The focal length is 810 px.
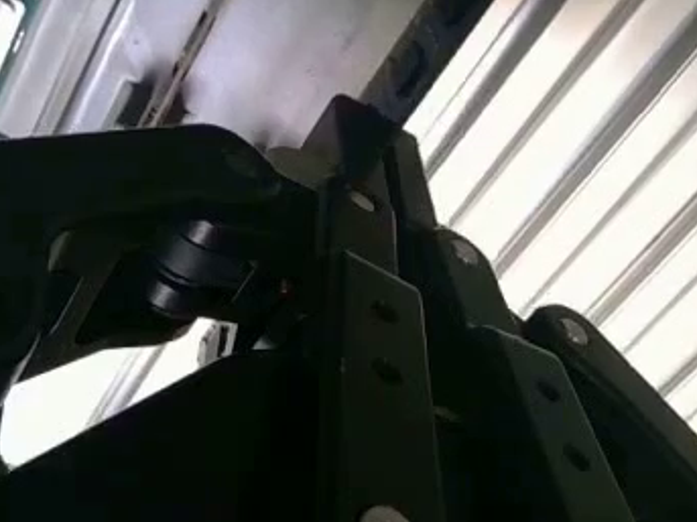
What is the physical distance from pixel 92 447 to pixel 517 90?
0.18 m

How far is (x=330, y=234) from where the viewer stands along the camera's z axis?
105 mm

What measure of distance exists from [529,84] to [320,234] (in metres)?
0.13

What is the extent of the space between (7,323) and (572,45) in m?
0.18

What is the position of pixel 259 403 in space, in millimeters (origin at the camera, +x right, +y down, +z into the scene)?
(-9, 14, 82)

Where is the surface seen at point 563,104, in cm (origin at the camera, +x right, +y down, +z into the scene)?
(6.0, -4.4, 22.3)

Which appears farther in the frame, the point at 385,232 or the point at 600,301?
the point at 600,301

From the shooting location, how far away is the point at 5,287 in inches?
3.00

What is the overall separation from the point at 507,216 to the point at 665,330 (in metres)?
0.07

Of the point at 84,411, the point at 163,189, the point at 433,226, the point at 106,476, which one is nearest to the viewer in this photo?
the point at 106,476

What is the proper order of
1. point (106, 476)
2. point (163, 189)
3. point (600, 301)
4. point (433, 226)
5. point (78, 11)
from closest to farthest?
point (106, 476), point (163, 189), point (433, 226), point (78, 11), point (600, 301)

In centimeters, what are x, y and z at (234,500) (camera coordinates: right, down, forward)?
(-1.0, 2.1, 7.2)

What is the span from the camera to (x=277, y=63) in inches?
8.04

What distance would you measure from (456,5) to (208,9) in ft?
0.28

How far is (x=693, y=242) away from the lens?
0.25 meters

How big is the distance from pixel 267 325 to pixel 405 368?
31 mm

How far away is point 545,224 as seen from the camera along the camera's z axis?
24.6 cm

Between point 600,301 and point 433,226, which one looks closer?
point 433,226

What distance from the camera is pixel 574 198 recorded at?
24.0 cm

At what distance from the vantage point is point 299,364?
0.288 feet

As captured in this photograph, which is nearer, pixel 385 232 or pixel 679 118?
pixel 385 232

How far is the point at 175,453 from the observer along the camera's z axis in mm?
73

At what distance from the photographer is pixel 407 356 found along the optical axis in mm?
87
